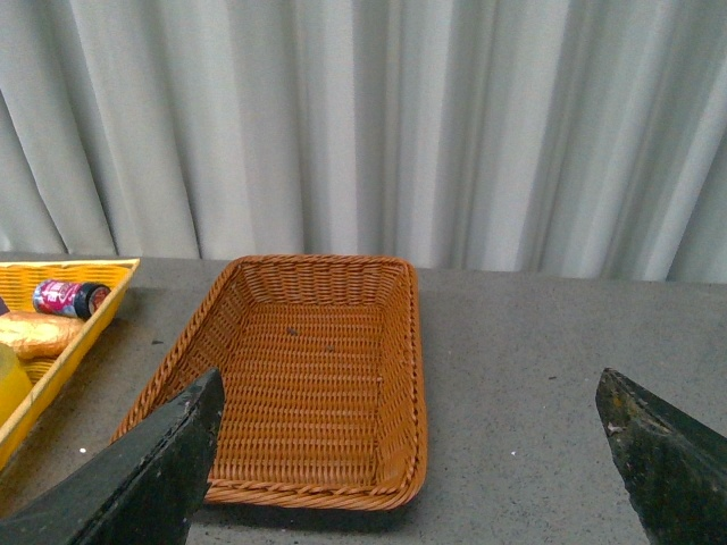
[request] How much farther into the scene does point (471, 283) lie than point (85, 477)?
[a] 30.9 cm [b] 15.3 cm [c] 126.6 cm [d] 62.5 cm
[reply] [d]
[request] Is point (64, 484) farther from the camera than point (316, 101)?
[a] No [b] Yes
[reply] [a]
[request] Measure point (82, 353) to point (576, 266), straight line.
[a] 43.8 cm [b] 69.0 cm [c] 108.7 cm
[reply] [b]
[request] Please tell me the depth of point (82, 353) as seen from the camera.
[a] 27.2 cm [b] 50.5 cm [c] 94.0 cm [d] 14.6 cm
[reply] [b]
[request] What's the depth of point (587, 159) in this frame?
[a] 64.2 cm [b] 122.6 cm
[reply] [a]
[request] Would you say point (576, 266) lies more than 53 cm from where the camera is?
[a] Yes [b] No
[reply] [a]
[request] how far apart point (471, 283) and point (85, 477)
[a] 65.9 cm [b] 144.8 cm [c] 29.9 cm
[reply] [a]
